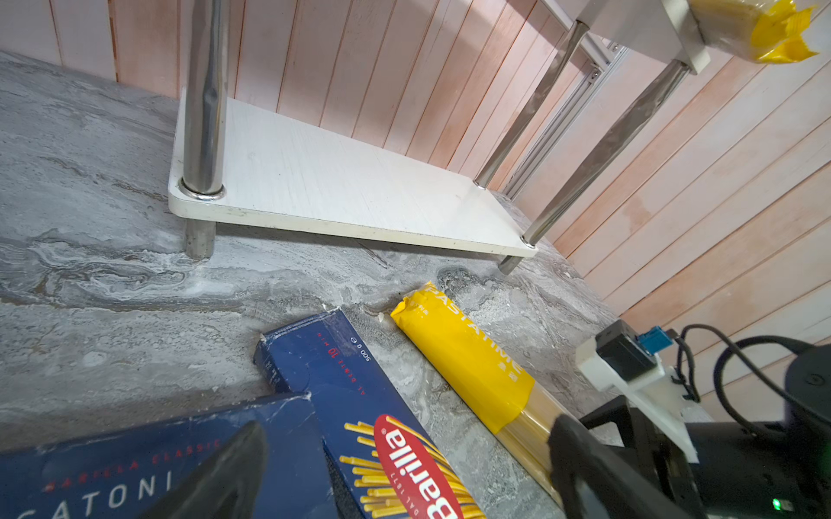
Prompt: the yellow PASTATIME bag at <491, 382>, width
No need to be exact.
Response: 0.06 metres

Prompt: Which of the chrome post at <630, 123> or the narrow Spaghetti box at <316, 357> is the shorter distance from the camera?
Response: the narrow Spaghetti box

